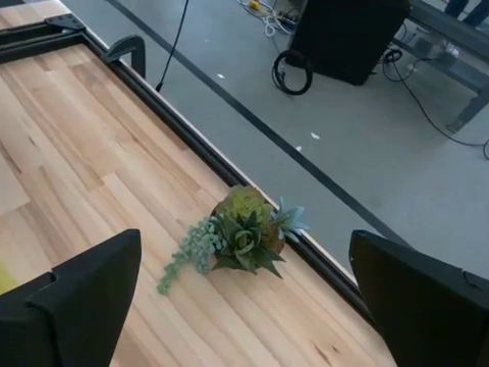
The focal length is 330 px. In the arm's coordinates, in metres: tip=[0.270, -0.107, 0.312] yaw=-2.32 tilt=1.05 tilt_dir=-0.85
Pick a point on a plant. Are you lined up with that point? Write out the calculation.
Plant: at (241, 232)
Going straight down, the gripper lands: below the image
Offset right in the image: about 0.055 m
Offset up in the image: about 0.143 m
Image right, in the arm's axes = (cos(yaw), sin(yaw)) = (cos(-2.32), sin(-2.32)) = (-0.681, -0.732)
Image up, in the arm's axes = (-sin(yaw), cos(yaw)) = (0.732, -0.681)
Move = offset right * image right + offset up * image up = 0.055 * (-0.681, -0.732) + 0.143 * (0.732, -0.681) = (0.067, -0.138) m
Goal = tip + move = (0.270, -0.107) + (0.067, -0.138) = (0.337, -0.245) m
Distance to move = sqrt(0.067^2 + (-0.138)^2) = 0.153 m
Lined up (within 0.02 m)? 0.153 >= 0.02, so no
